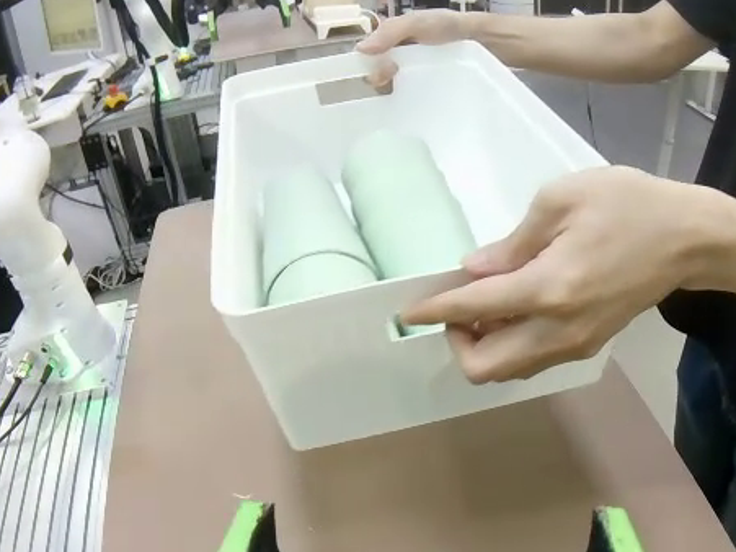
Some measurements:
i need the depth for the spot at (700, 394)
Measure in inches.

27.6 in.

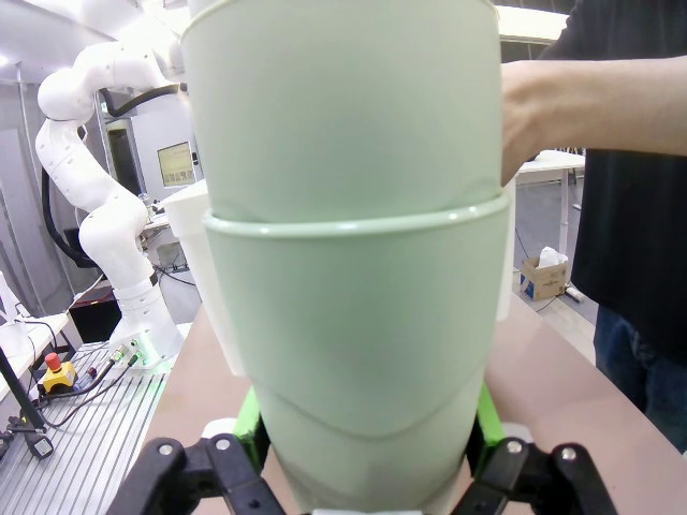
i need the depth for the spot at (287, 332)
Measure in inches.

2.9 in.

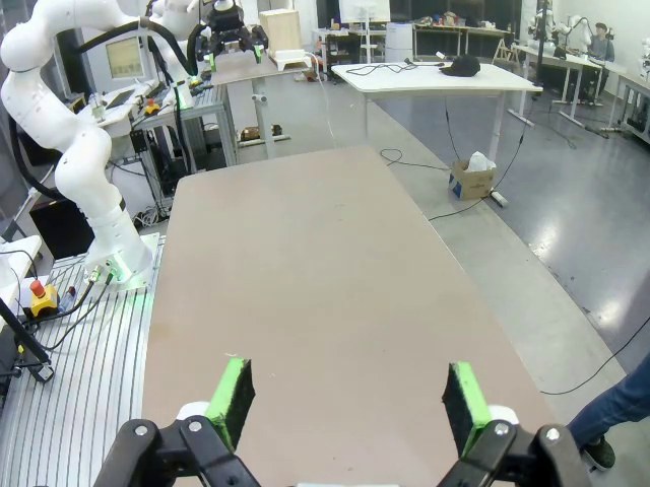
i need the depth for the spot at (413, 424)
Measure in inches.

18.0 in.

